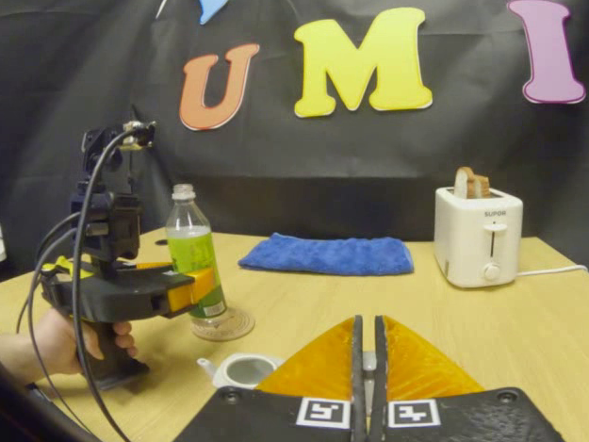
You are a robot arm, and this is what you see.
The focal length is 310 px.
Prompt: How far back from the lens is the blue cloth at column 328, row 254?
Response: ~63.5cm

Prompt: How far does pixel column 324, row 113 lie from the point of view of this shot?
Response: ~72.4cm

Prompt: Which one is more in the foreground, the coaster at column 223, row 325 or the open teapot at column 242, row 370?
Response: the open teapot

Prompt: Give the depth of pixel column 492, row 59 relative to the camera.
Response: ~46.3cm

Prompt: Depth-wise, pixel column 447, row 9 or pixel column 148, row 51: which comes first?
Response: pixel column 447, row 9

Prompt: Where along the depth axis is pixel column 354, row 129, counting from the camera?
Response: ~69.2cm

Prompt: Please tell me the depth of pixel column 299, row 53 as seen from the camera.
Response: ~72.9cm

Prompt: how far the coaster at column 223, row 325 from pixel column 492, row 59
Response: ~78.0cm

